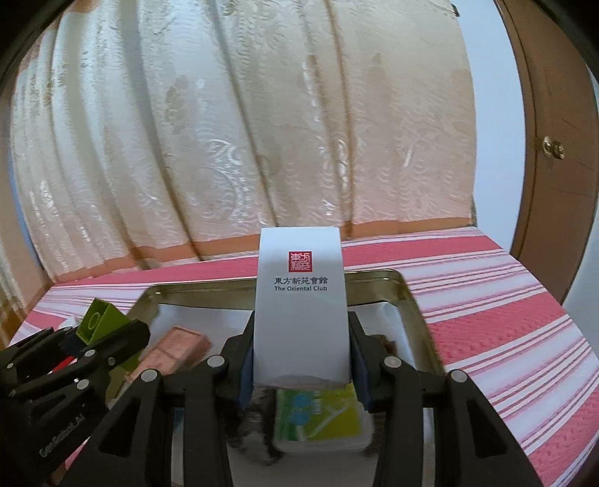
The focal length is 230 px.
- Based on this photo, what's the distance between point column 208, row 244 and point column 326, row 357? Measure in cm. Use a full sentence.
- From point column 208, row 244 to point column 326, row 357 it is 34.0 cm.
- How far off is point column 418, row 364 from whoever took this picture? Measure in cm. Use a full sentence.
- Point column 418, row 364 has a depth from the camera of 15.2 cm.
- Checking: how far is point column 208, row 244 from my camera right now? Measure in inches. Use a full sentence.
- From the lens, point column 208, row 244 is about 14.7 in away.
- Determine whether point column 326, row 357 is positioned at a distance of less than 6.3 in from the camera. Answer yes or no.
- yes
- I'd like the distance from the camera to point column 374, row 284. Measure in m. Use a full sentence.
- The camera is separated from point column 374, row 284 by 0.217 m.
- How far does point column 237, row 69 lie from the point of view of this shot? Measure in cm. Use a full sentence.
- Point column 237, row 69 is at a depth of 23.4 cm.
